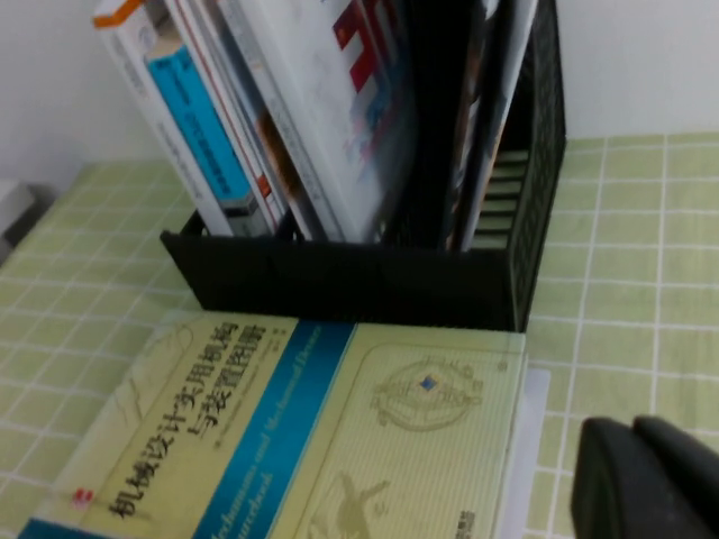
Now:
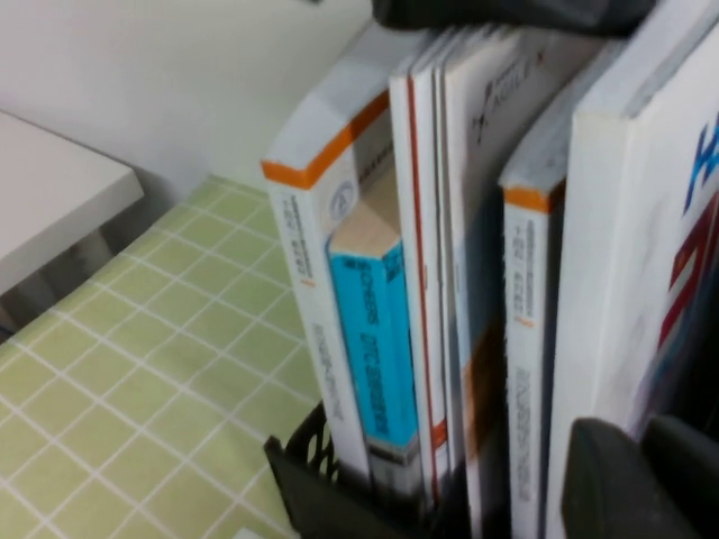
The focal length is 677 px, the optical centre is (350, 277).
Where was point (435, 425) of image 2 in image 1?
[257, 177]
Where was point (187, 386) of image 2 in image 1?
[109, 285]
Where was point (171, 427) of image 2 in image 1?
[105, 309]
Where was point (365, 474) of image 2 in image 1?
[231, 236]
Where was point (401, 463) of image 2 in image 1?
[247, 213]
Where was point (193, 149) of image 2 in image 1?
[65, 144]
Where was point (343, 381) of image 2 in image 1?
[189, 162]
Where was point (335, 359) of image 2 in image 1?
[179, 146]
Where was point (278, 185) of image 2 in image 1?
[104, 30]
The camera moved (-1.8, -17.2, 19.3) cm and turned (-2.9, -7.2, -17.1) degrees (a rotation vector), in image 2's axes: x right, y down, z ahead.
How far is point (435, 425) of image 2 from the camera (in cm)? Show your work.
Same point in image 1: (257, 177)
Lens distortion: small
With the camera's turn undone = (257, 177) rotated by (2.9, 7.2, 17.1) degrees = (380, 132)
Disparity in y = 132 - 425 = -293 px
Pixels from centre = 132 - 277 = -145 px
Depth = (focal length * move down - pixels from centre * move ahead) / disparity = (677 * (-17.2) - (-145) * 19.3) / (-293) = (-11644.4 - (-2798.5)) / (-293) = -8845.9 / (-293) = 30.2 cm
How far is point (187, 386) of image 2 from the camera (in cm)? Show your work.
Same point in image 1: (109, 285)
Lens distortion: small
With the camera's turn undone = (109, 285) rotated by (2.9, 7.2, 17.1) degrees = (212, 195)
Disparity in y = 195 - 386 = -191 px
Pixels from centre = 195 - 277 = -82 px
Depth = (focal length * move down - pixels from centre * move ahead) / disparity = (677 * (-17.2) - (-82) * 19.3) / (-191) = (-11644.4 - (-1582.6)) / (-191) = -10061.8 / (-191) = 52.7 cm
